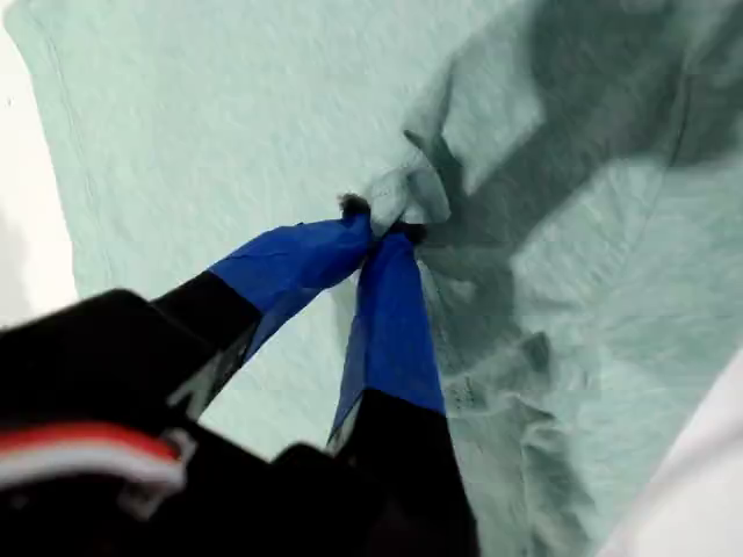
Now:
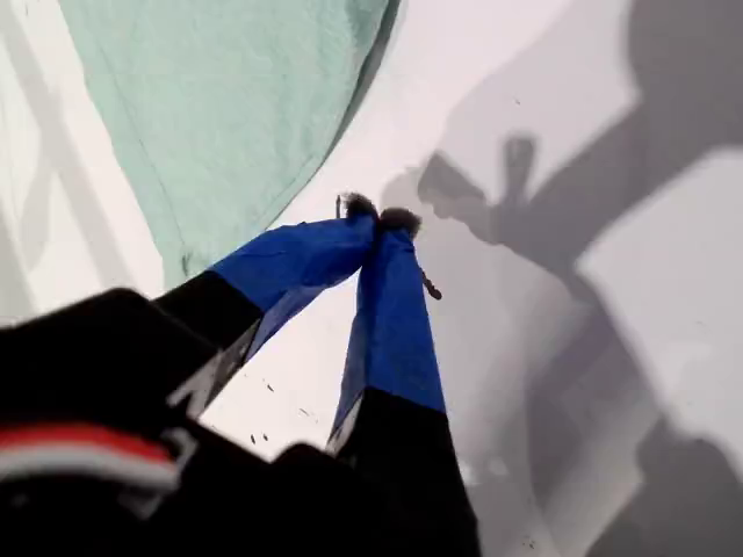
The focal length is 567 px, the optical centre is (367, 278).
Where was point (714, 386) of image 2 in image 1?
out of view
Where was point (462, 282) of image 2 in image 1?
out of view
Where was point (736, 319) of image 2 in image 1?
out of view
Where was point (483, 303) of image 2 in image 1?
out of view
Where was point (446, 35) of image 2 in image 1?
out of view
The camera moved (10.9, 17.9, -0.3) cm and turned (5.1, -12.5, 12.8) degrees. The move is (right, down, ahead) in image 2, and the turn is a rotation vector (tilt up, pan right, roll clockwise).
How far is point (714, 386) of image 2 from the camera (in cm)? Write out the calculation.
Same point in image 1: out of view, so can't triangulate
Depth ≈ 14.4 cm
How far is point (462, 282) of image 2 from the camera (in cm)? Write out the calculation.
Same point in image 1: out of view, so can't triangulate
Depth ≈ 18.5 cm
